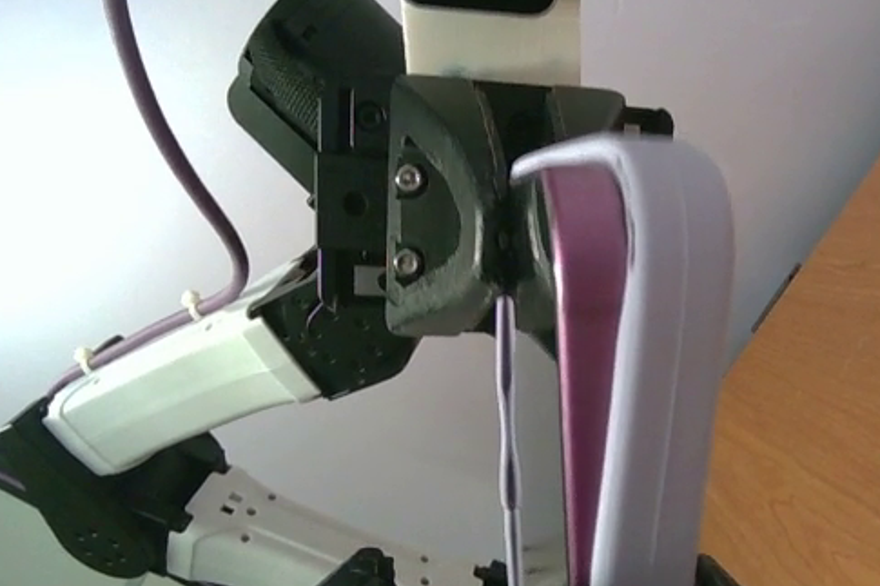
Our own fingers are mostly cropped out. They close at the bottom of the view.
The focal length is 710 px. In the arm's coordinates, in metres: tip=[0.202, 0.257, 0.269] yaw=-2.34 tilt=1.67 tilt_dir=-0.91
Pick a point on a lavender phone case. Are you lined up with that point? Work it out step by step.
Lavender phone case: pixel (661, 447)
Spot straight below the gripper: below the picture
Gap right in the picture ≈ 0.030 m
Gap up in the picture ≈ -0.018 m, ignoring height (the point only appears above the landing spot because of the viewpoint)
Picture right, in the arm's axes = (cos(yaw), sin(yaw)) = (cos(-2.34), sin(-2.34)) = (-0.696, -0.718)
Picture up, in the arm's axes = (-sin(yaw), cos(yaw)) = (0.718, -0.696)
Move = gap right · picture right + gap up · picture up = 0.030 · (-0.696, -0.718) + (-0.018) · (0.718, -0.696) = (-0.034, -0.009) m
Target = tip + move = (0.202, 0.257) + (-0.034, -0.009) = (0.168, 0.248) m
Distance to move = √((-0.034)² + (-0.009)²) = 0.035 m
Lined up (within 0.02 m)? 0.035 ≥ 0.02, so no
